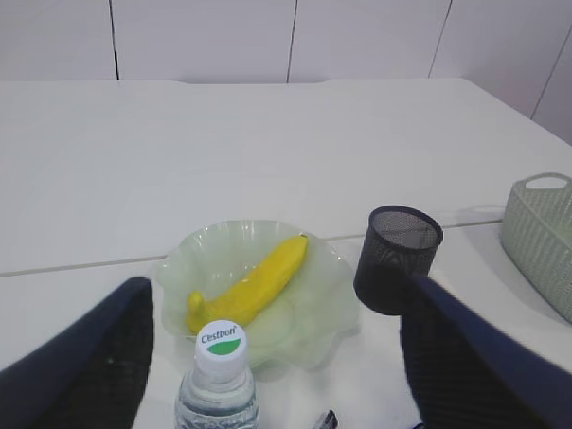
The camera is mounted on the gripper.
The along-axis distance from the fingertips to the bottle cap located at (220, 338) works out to 0.138 m.
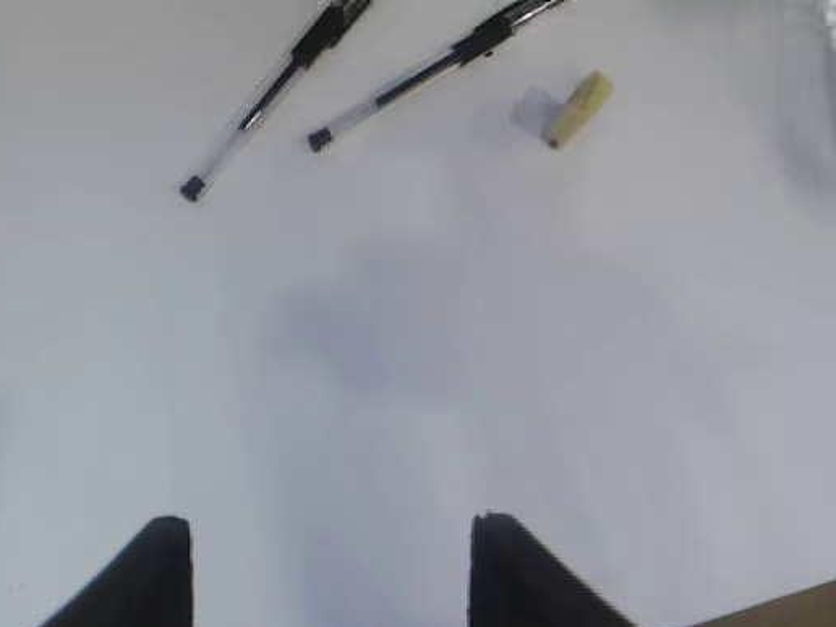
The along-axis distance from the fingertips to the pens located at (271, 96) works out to 0.281 m.
